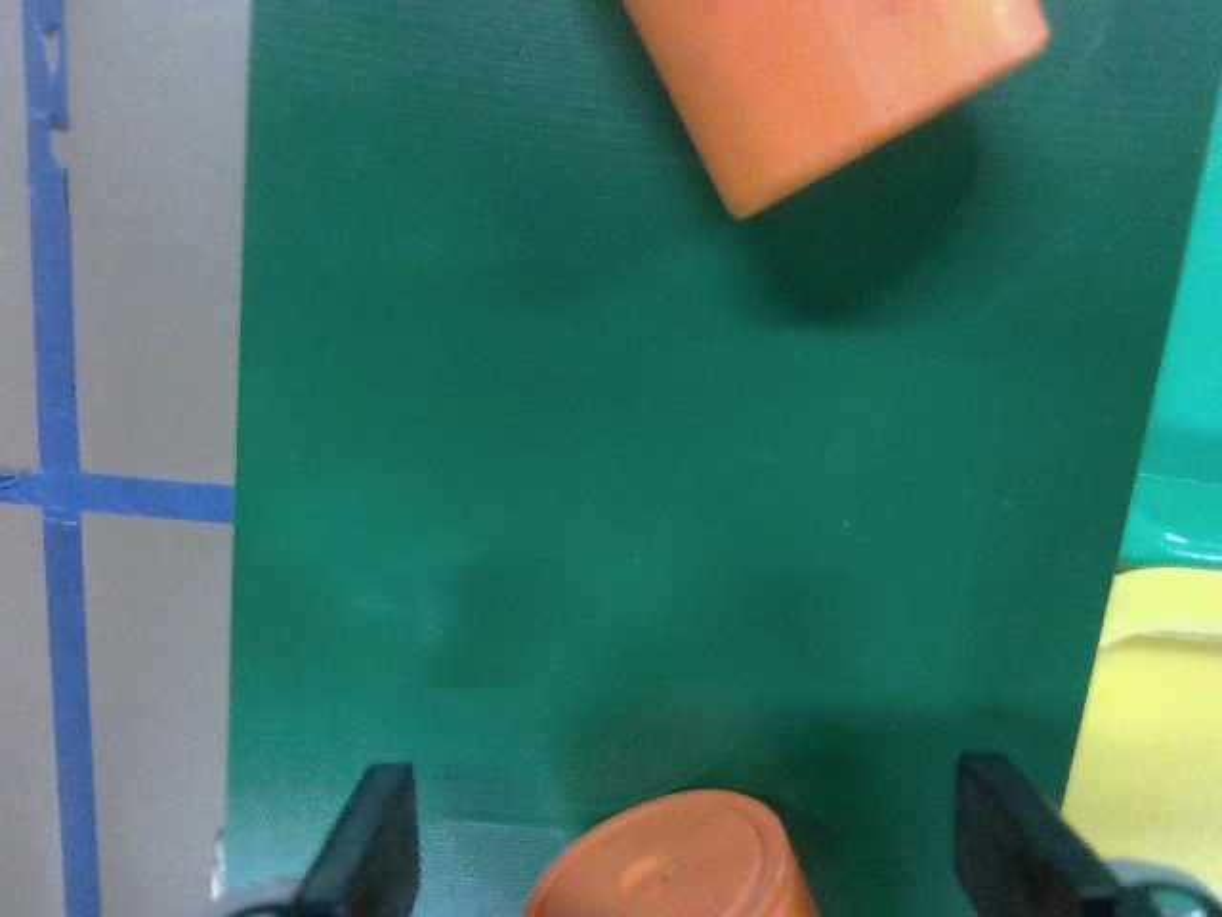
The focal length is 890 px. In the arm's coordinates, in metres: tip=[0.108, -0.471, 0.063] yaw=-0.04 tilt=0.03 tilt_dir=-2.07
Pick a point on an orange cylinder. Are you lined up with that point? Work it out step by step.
Orange cylinder: pixel (787, 86)
Where the gripper would land: (680, 778)
Gap right in the picture ≈ 0.013 m
Gap up in the picture ≈ 0.110 m
Picture right, in the arm's axes = (cos(yaw), sin(yaw)) = (cos(-0.04), sin(-0.04)) = (0.999, -0.040)
Picture up, in the arm's axes = (-sin(yaw), cos(yaw)) = (0.040, 0.999)
Move = gap right × picture right + gap up × picture up = 0.013 × (0.999, -0.040) + 0.110 × (0.040, 0.999) = (0.017, 0.109) m
Goal = tip + move = (0.108, -0.471) + (0.017, 0.109) = (0.125, -0.362) m
Distance to move = √(0.017² + 0.109²) = 0.110 m
Lined up (within 0.02 m)? 0.110 ≥ 0.02, so no
